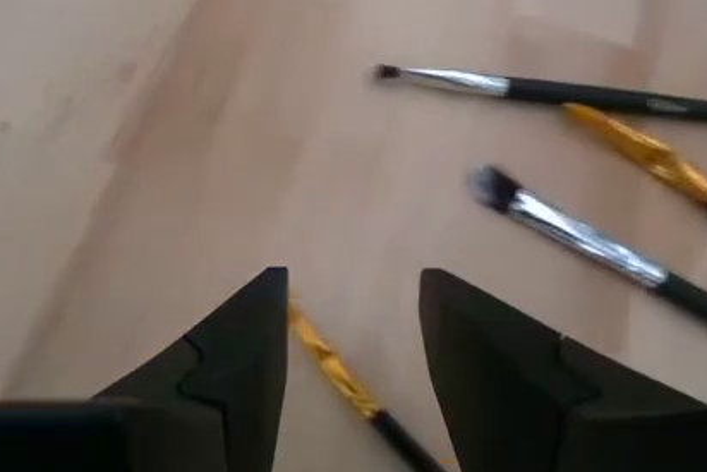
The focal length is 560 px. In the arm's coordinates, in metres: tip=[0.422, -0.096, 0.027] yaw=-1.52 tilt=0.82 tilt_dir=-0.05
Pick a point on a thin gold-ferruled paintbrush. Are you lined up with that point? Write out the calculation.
Thin gold-ferruled paintbrush: at (338, 371)
Spot straight below the gripper: (335, 332)
Error right in the picture ≈ -0.001 m
Error up in the picture ≈ -0.010 m
Picture right, in the arm's axes = (cos(yaw), sin(yaw)) = (cos(-1.52), sin(-1.52)) = (0.051, -0.999)
Picture up, in the arm's axes = (-sin(yaw), cos(yaw)) = (0.999, 0.051)
Move = error right · picture right + error up · picture up = -0.001 · (0.051, -0.999) + (-0.010) · (0.999, 0.051) = (-0.010, 0.000) m
Goal = tip + move = (0.422, -0.096) + (-0.010, 0.000) = (0.412, -0.096) m
Distance to move = √((-0.010)² + 0.000²) = 0.010 m
Lined up (within 0.02 m)? 0.010 < 0.02, so yes
